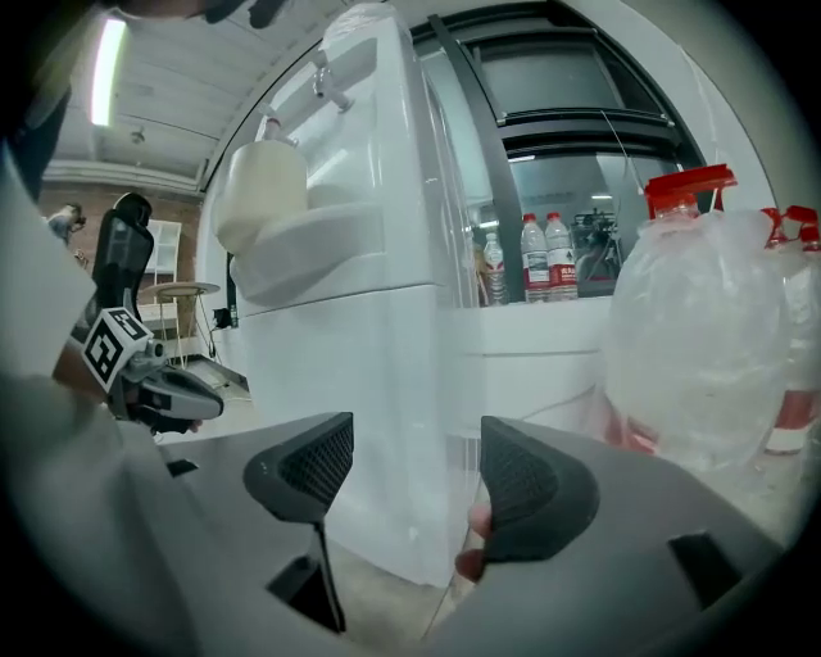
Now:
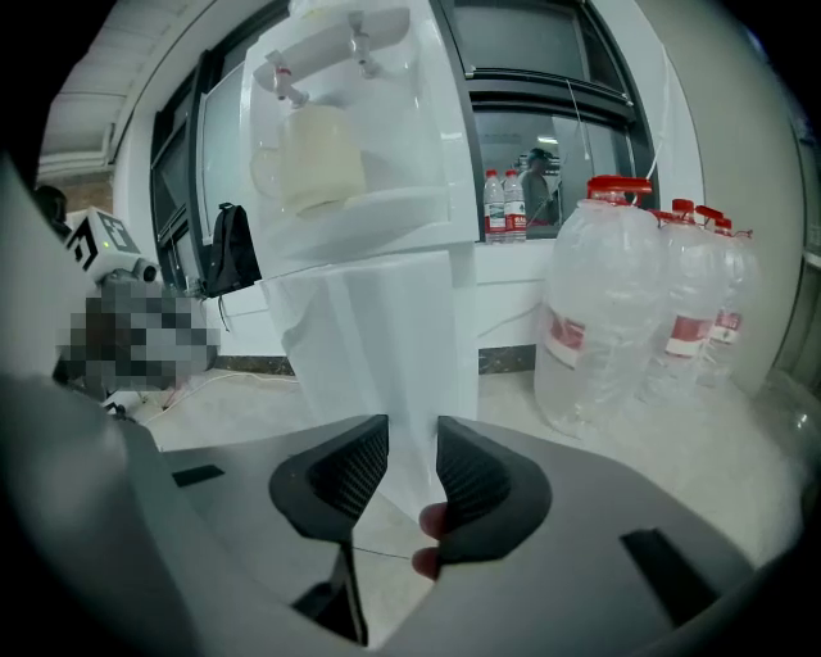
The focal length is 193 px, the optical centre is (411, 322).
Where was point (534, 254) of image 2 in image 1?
[590, 316]
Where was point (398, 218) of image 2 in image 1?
[315, 253]
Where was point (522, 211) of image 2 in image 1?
[570, 260]
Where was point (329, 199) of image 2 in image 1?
[246, 235]
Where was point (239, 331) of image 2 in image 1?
hidden
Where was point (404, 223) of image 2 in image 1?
[325, 259]
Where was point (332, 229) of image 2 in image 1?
[262, 269]
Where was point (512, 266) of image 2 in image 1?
[556, 331]
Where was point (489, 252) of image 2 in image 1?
[529, 312]
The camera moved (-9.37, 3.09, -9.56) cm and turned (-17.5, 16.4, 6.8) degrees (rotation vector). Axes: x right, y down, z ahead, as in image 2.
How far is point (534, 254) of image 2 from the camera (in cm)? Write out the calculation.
Same point in image 1: (590, 316)
Lens distortion: too large to triangulate
Estimated depth ≈ 43.6 cm
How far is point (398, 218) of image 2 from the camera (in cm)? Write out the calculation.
Same point in image 1: (315, 253)
Lens distortion: small
With the camera's turn undone = (315, 253) rotated by (17.5, -16.4, -6.8) degrees = (183, 167)
Disparity in x = 183 - 398 = -215 px
Pixels from centre = 183 - 411 = -228 px
Depth = (focal length · move right - pixels from centre · move ahead) / disparity = (193 · (-9.37) - (-228) · (-9.56)) / (-215) = (-1808.41 - 2179.68) / (-215) = -3988.09 / (-215) = 18.5 cm
